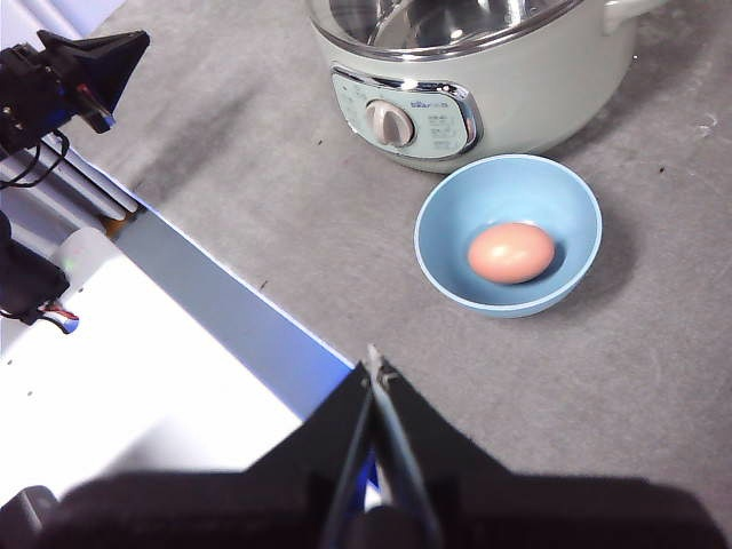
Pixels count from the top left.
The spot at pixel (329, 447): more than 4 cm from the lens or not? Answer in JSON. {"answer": true}
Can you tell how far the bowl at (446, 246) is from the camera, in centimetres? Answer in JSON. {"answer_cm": 38.5}
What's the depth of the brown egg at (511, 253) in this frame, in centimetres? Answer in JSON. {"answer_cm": 35.5}
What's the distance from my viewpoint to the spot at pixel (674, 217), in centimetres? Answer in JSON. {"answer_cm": 36.8}
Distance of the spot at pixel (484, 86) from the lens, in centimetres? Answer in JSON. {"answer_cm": 32.9}
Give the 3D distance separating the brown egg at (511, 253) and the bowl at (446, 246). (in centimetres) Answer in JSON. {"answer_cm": 5.1}
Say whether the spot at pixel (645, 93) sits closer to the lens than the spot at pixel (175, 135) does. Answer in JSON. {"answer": true}
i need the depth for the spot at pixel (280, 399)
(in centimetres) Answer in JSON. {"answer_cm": 39.9}
